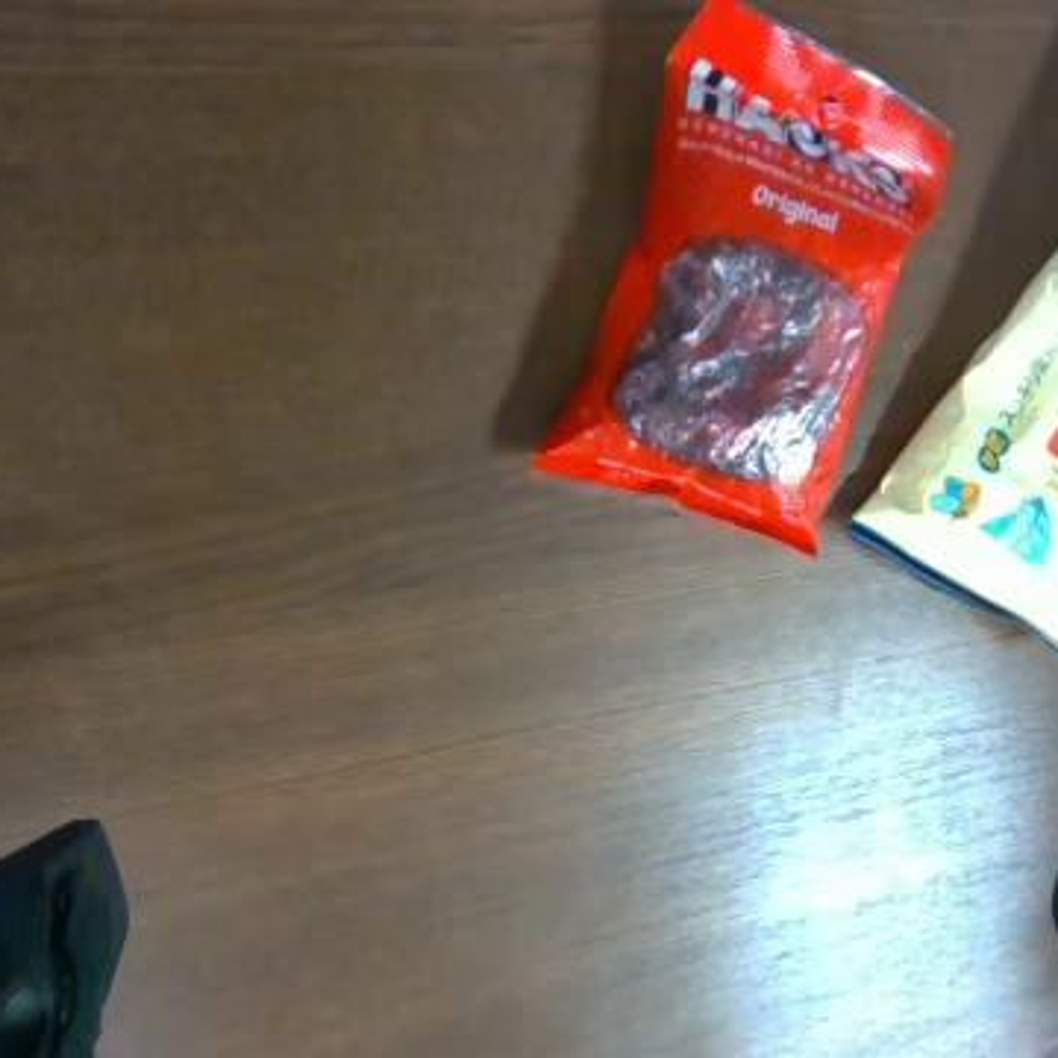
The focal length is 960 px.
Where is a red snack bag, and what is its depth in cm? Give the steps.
Location: (800, 160)
Endpoints: (680, 500), (829, 54)
Apparent size = √((829 − 680)² + (500 − 54)²) = 470 px
Actual size ≈ 15.6 cm
Depth = focal length × actual size / apparent size = 960 × 15.6 / 470 = 31.9 cm
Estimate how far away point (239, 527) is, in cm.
31.4
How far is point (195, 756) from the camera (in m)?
0.32
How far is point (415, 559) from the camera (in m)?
0.33
